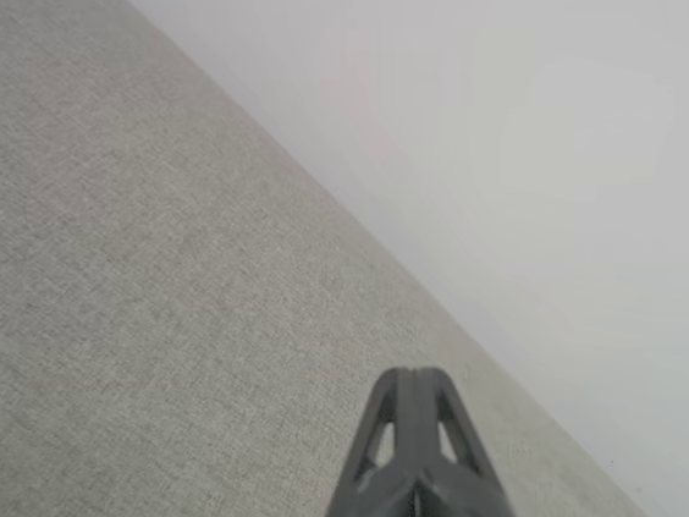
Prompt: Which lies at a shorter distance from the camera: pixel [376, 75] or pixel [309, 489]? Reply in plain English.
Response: The closer one is pixel [309, 489].

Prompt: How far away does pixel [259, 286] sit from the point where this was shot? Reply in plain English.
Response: It's 30 cm away.

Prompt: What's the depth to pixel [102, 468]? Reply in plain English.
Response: That's 20 cm.

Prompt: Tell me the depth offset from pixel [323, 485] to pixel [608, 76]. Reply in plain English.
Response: Looks like 27 cm.

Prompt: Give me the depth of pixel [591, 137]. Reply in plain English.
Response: Around 54 cm.

